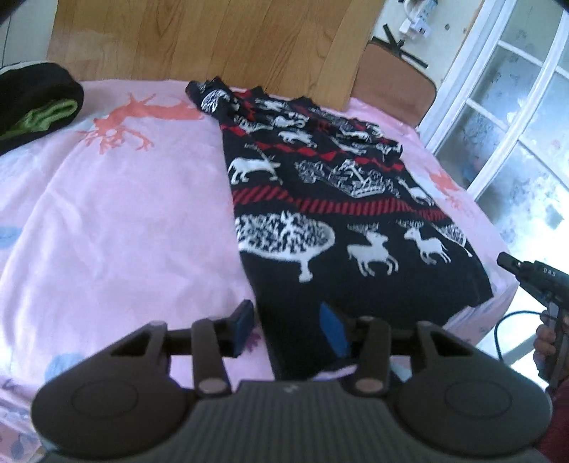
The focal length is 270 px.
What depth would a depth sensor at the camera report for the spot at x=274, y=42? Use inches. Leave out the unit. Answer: 18.2
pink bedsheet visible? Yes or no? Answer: Yes.
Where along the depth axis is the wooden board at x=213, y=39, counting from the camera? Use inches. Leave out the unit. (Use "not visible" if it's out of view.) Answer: 16.5
